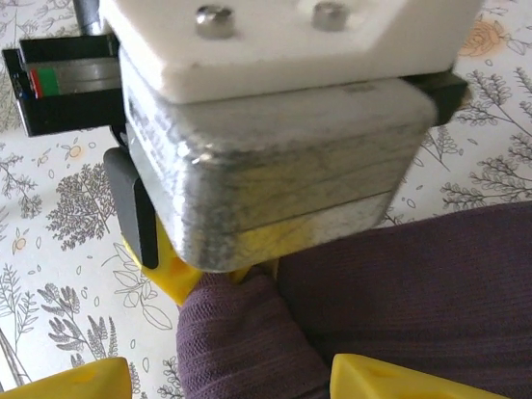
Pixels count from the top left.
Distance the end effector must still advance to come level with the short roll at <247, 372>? ~0.9 inches
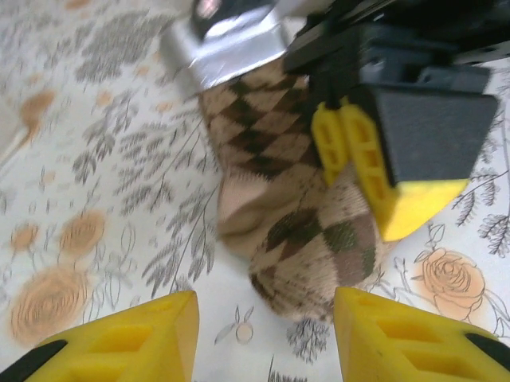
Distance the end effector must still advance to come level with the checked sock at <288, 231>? ~2.1 inches
